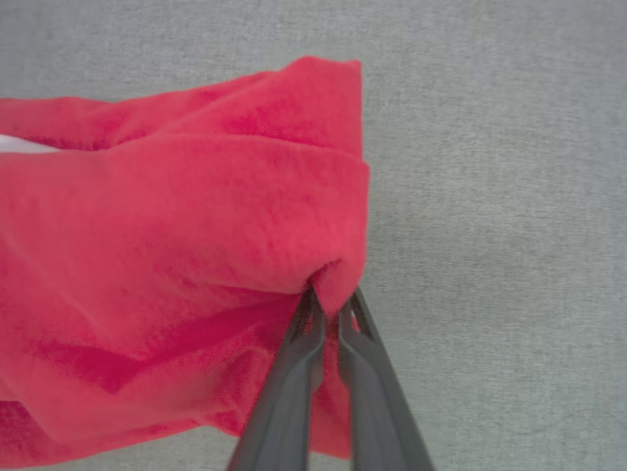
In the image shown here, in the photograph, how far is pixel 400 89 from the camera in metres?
0.179

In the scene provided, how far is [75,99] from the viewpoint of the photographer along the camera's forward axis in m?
0.161

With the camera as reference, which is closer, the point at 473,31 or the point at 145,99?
the point at 145,99

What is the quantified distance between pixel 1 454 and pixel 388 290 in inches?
7.97

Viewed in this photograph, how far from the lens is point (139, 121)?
0.492 feet

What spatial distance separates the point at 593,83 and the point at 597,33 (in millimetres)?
39

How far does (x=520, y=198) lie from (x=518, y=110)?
0.172 feet

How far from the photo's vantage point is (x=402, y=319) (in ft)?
0.536

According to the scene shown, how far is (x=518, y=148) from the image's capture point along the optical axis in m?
0.176

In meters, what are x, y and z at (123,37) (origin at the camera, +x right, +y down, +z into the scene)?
(-0.109, -0.114, 0.183)

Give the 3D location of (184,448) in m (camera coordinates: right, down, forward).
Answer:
(-0.065, 0.108, 0.163)

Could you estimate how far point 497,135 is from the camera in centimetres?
17.7

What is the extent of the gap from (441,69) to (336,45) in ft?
0.203

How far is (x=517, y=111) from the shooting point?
17.9 cm

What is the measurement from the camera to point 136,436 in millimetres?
153
